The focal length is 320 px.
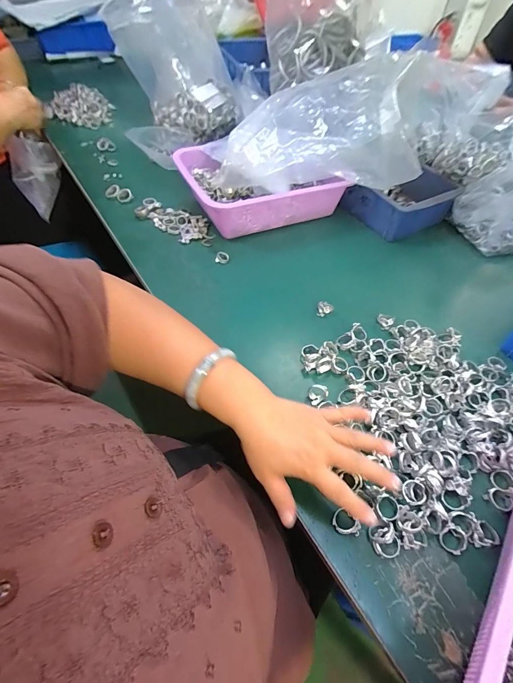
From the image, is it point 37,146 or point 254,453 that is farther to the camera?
point 37,146

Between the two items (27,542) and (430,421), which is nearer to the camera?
(27,542)

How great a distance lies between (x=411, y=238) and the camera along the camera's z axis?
0.635 metres

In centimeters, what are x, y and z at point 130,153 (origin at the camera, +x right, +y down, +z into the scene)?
(-28.6, -42.2, 80.9)

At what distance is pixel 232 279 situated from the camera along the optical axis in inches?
22.06

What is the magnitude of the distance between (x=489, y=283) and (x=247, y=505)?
583mm

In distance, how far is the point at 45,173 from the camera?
86.4 cm

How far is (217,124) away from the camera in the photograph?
2.510 ft

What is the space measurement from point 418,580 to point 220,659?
214 millimetres

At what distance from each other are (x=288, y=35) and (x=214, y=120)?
213 mm

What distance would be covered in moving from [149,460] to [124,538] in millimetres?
60

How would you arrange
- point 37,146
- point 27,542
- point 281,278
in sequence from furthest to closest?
point 37,146 → point 281,278 → point 27,542

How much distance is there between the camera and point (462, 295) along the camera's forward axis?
1.827ft

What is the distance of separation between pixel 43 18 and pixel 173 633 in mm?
1536

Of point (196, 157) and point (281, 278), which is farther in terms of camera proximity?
point (196, 157)

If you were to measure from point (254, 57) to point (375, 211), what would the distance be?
2.931 ft

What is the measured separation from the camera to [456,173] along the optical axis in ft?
2.069

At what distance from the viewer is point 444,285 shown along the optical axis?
561mm

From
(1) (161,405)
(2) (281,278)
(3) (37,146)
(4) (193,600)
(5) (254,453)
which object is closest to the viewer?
(4) (193,600)

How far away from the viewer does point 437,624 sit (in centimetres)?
25.0

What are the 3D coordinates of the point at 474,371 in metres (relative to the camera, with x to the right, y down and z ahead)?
(0.301, 0.044, 0.418)

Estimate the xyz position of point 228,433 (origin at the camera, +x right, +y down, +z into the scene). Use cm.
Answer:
(-5.3, 18.9, 62.6)

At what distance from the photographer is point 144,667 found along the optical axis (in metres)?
0.143
